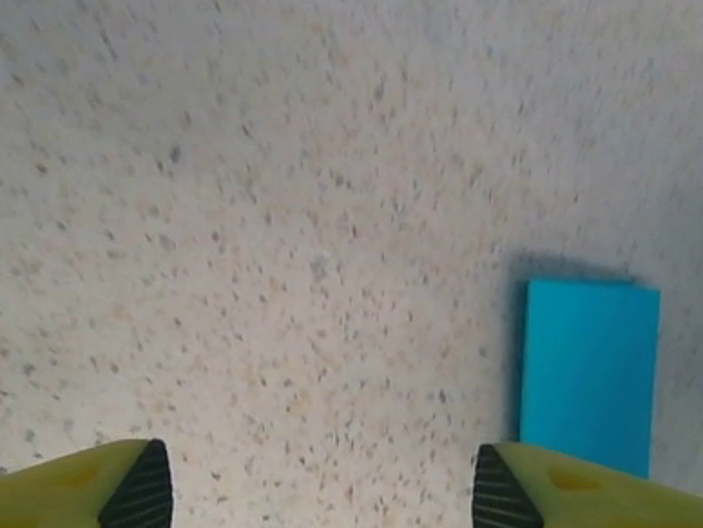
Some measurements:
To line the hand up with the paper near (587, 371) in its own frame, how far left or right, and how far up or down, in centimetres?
10.9 cm right, 11.5 cm down
